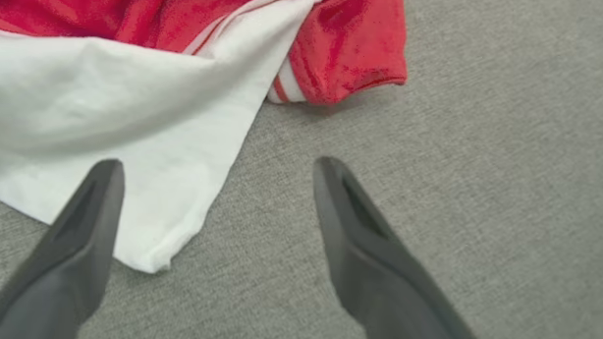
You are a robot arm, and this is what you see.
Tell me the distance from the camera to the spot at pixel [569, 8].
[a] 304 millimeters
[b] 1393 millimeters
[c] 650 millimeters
a
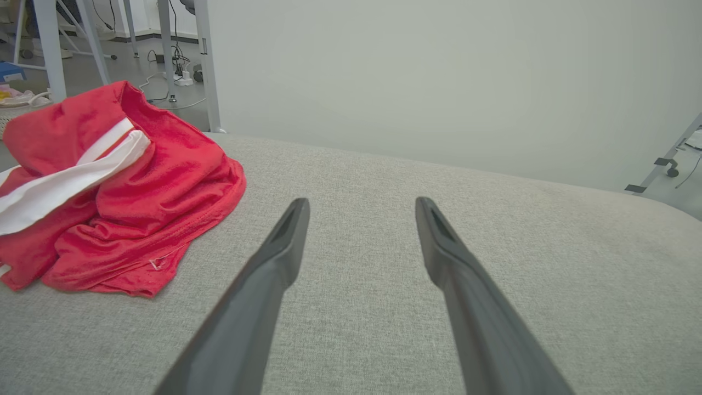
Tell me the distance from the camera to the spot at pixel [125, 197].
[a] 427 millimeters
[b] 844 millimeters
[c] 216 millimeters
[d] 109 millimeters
c
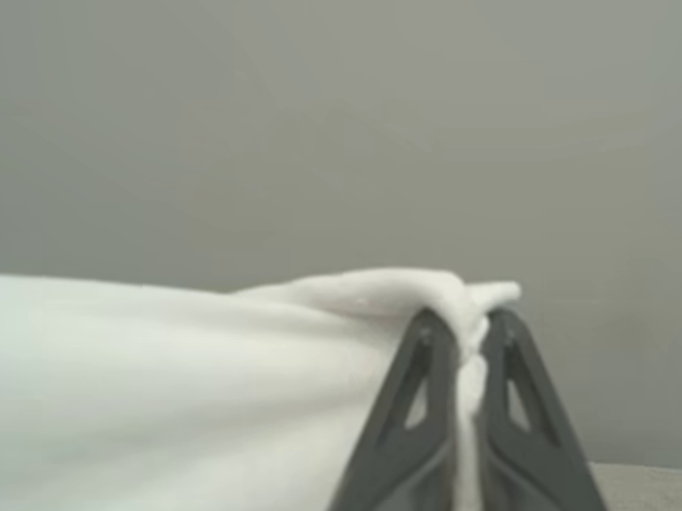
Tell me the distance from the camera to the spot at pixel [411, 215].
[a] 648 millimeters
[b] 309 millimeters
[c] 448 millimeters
a
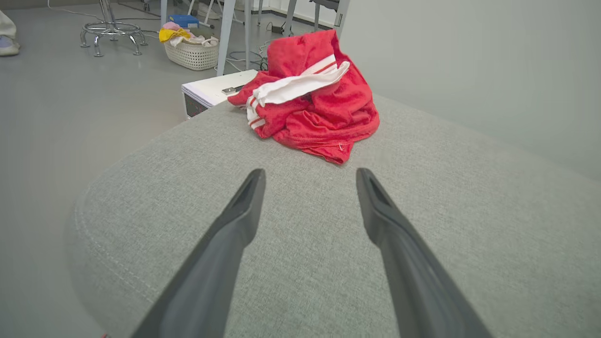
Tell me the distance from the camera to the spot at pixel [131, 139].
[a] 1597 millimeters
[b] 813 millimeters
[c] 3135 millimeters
b
